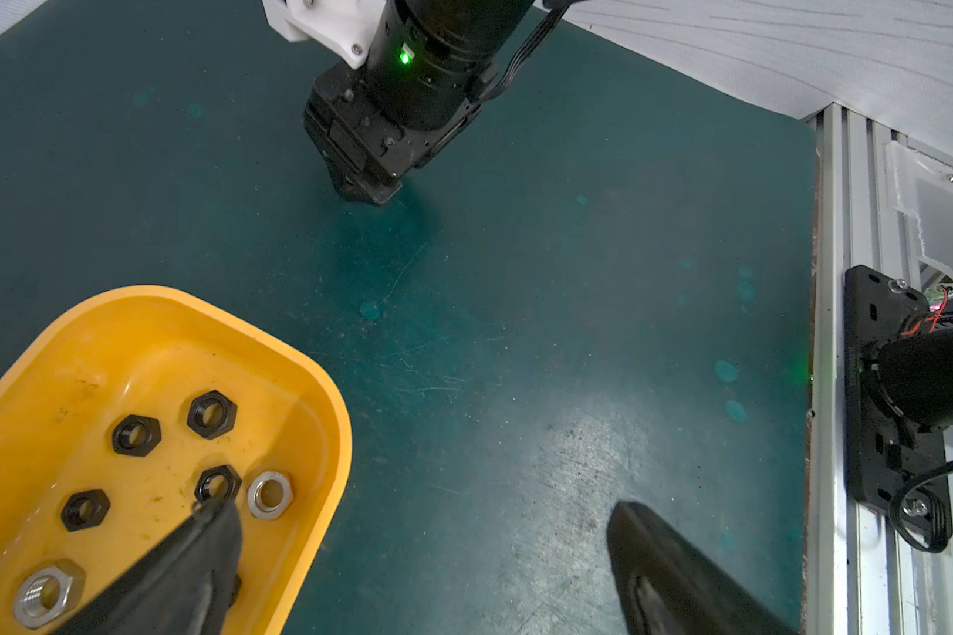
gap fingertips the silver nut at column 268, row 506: 17 cm
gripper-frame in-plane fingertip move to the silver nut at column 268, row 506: left by 9 cm; down by 12 cm
